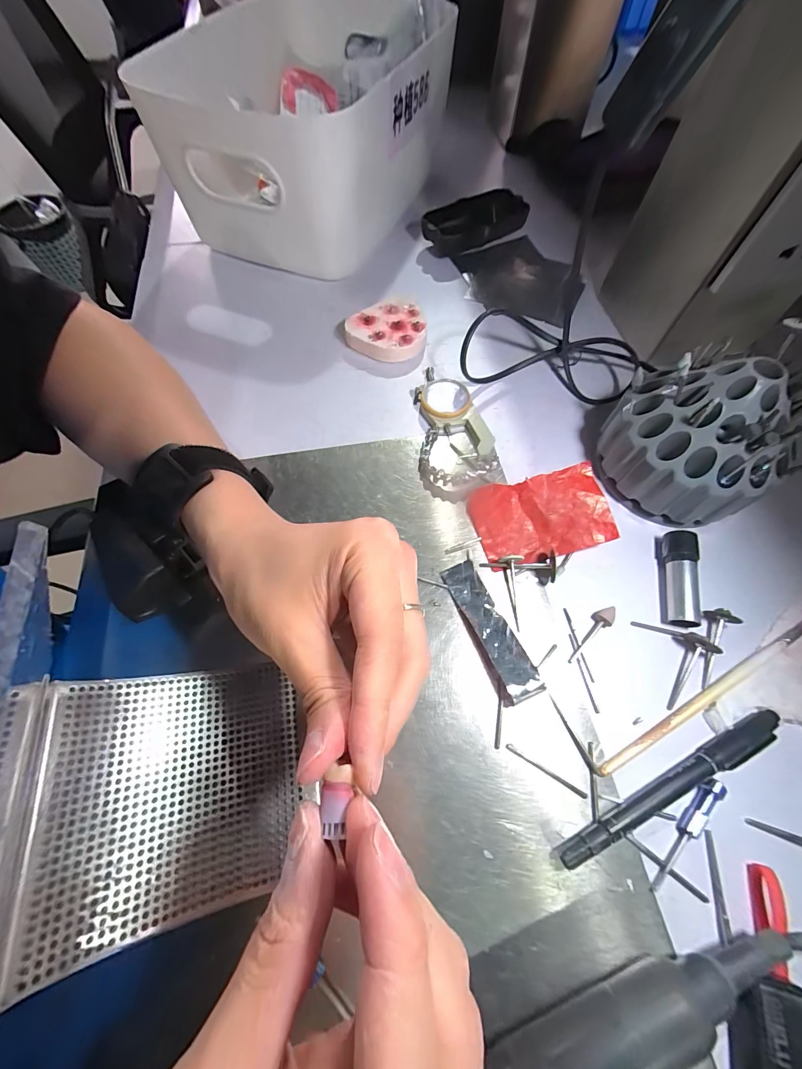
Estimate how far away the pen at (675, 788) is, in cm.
19.1
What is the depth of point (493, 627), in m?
0.217
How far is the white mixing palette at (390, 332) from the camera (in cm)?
32.9
